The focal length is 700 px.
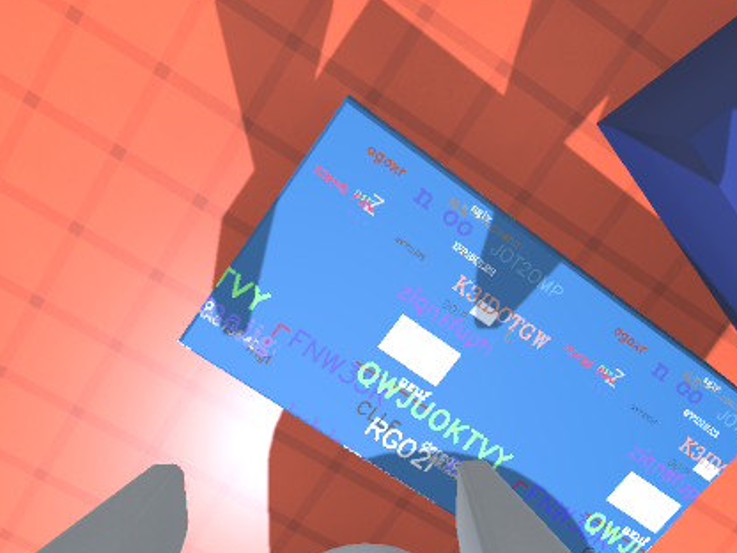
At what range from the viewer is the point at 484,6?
0.554 feet

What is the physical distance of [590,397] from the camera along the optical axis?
0.516 feet

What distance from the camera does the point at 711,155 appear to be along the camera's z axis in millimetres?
126

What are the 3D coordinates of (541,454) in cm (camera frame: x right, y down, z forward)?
(4.0, 4.1, 16.1)

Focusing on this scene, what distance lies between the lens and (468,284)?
5.91 inches

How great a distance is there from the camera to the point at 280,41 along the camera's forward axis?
17.1cm

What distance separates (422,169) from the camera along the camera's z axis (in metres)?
0.14

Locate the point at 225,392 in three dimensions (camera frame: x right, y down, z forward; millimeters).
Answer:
(-39, 32, 195)

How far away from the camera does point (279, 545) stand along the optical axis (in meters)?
0.21

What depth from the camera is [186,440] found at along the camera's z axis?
0.20 metres
